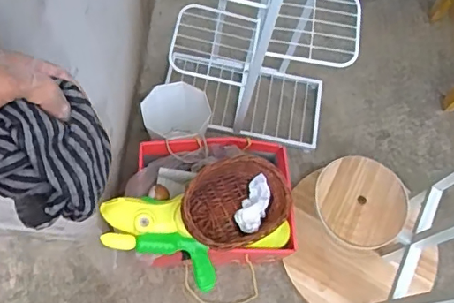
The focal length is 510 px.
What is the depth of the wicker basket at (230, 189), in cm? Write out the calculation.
Opposite edges: (181, 202), (291, 202)
Actual size ≈ 23.7 cm
Size in pixels = 291 - 181 = 110 px
Distance = focal length * actual size / size in pixels = 510 * 23.7 / 110 = 109.9 cm
